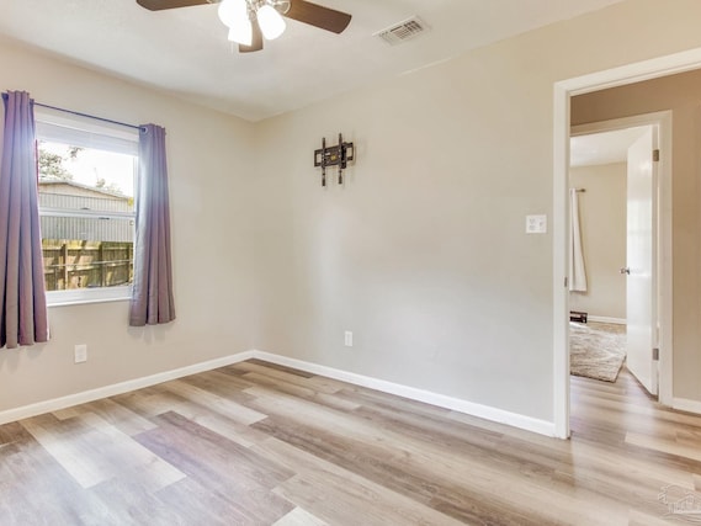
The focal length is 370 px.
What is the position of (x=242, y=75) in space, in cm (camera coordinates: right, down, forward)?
(-85, -147, 287)

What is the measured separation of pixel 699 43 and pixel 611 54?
36cm

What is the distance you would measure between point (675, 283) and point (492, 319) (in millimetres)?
1471

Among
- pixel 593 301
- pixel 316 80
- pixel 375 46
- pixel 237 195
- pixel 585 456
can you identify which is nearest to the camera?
pixel 585 456

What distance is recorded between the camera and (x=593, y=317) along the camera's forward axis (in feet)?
20.9

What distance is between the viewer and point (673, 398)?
9.26 feet

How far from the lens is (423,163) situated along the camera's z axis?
111 inches

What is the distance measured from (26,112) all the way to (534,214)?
339cm

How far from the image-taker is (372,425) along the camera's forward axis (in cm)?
244

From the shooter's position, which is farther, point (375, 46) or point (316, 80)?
point (316, 80)

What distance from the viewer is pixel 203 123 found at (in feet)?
11.5

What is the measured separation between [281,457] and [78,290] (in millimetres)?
2059

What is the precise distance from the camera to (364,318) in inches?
125

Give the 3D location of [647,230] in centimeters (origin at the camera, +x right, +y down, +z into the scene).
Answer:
(241, -26, 315)

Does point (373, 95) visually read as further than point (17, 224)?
Yes

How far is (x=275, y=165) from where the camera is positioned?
3.80 m

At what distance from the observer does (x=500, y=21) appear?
2.27 metres

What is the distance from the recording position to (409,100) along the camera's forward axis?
2.87 metres

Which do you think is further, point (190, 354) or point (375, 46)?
point (190, 354)

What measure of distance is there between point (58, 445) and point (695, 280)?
4.34 metres

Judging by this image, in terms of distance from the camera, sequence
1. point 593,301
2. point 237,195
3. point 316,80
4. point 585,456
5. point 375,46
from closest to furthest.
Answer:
point 585,456, point 375,46, point 316,80, point 237,195, point 593,301

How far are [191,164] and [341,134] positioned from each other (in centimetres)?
144

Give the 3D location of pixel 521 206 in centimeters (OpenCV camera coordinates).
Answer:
(109, -36, 244)
